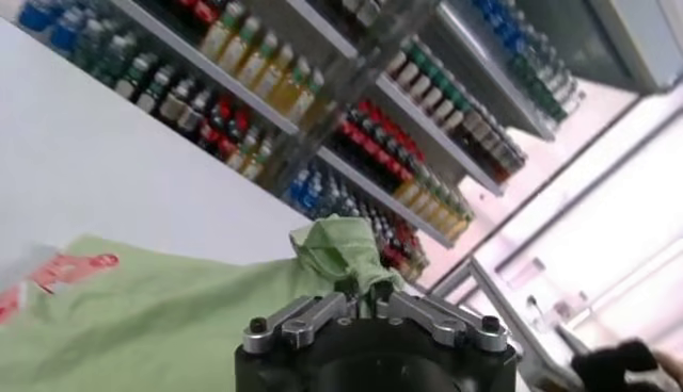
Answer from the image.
Q: What depth would a depth sensor at the camera report for the spot at pixel (541,197)?
A: 2.40 m
Q: What depth would a depth sensor at the camera report for the spot at pixel (556,207)?
A: 2.45 m
Q: What depth would a depth sensor at the camera report for the spot at pixel (109,254)?
A: 0.30 m
Q: What depth would a depth sensor at the camera report for the spot at pixel (646,217)?
A: 2.51 m
